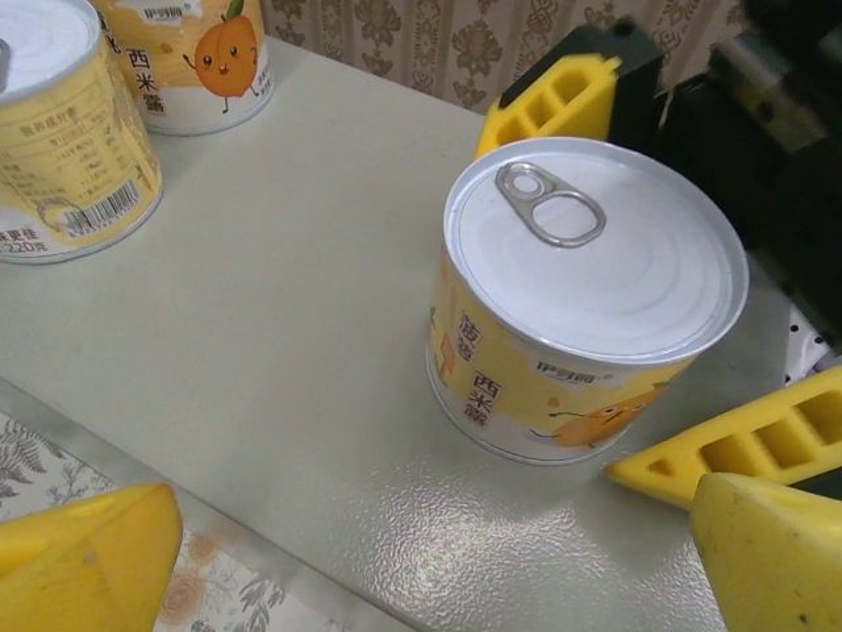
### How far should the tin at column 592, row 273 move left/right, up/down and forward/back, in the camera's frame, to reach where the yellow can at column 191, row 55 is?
13.3 cm to the left, 9.4 cm up, 8.2 cm forward

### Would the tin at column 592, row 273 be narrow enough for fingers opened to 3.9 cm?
No

